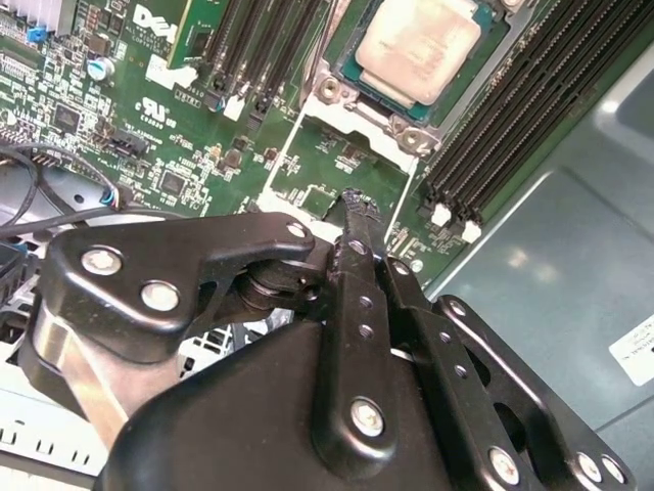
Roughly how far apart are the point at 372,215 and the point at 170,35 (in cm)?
12.2

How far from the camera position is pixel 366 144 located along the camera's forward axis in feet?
0.673

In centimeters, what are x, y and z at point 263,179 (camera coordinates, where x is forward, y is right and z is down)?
(21.7, -3.3, -3.4)

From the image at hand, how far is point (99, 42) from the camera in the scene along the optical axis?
7.01 inches

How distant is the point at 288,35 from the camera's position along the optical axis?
176mm

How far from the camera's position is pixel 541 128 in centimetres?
19.6

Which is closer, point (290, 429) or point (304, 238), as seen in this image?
point (290, 429)

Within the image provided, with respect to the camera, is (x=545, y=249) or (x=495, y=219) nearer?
(x=545, y=249)

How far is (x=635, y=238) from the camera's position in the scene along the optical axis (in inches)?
5.79

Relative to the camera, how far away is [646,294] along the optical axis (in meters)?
0.135

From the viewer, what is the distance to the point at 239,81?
0.602 feet

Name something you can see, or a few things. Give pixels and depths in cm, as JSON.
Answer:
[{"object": "cpu", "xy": [419, 46], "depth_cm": 17.2}]

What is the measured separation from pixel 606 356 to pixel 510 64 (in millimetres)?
129

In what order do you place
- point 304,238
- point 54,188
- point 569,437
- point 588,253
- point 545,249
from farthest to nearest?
point 54,188
point 545,249
point 588,253
point 304,238
point 569,437

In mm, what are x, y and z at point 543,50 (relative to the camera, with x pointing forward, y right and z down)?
(179, 97, -86)

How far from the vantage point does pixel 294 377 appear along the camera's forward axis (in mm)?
71

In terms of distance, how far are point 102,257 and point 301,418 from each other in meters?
0.043

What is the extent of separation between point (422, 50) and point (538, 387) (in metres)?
0.140
